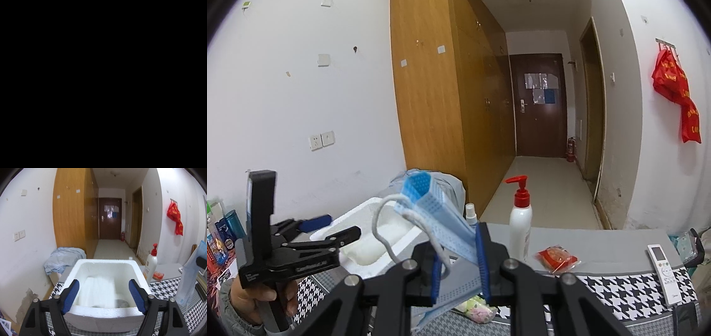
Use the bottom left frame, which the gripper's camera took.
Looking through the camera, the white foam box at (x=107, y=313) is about 0.09 m away.
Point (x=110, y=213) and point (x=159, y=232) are 2.77 m apart.
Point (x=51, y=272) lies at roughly 0.95 m from the camera.
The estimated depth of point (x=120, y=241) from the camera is 3.59 m.
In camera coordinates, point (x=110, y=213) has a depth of 3.41 m.
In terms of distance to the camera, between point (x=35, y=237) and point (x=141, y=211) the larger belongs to point (x=141, y=211).
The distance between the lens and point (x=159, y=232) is 1.13 m.
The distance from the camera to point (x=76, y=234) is 1.28 m.
